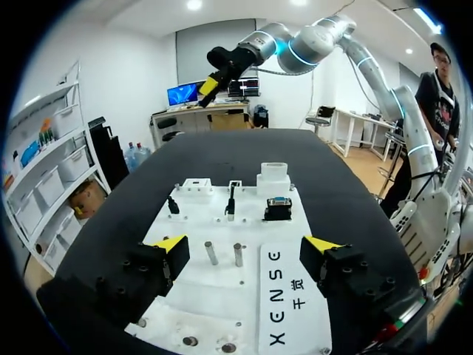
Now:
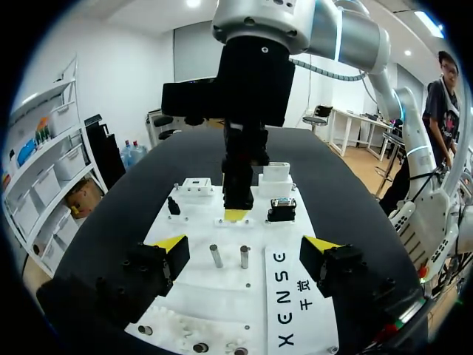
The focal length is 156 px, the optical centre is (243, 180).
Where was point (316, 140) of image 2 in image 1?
[316, 141]
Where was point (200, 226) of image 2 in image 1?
[199, 225]
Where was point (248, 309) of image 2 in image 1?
[241, 306]
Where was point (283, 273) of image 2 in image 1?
[277, 271]
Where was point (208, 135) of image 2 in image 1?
[211, 137]
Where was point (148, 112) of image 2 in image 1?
[152, 114]
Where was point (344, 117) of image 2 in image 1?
[347, 118]
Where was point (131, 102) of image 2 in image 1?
[134, 104]
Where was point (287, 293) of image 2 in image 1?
[281, 291]
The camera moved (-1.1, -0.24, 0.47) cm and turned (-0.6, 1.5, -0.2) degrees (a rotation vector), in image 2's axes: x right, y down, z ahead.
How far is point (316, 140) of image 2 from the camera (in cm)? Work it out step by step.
Same point in image 1: (316, 141)
Lens distortion: too large to triangulate
Depth ≈ 57.5 cm
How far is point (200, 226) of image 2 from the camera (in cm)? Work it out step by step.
Same point in image 1: (199, 225)
Lens distortion: small
With the camera's turn undone = (199, 225) rotated by (0.6, -1.5, 0.2) degrees = (195, 223)
Disparity in x = 195 - 200 = -5 px, too small to triangulate
Depth ≈ 22.0 cm
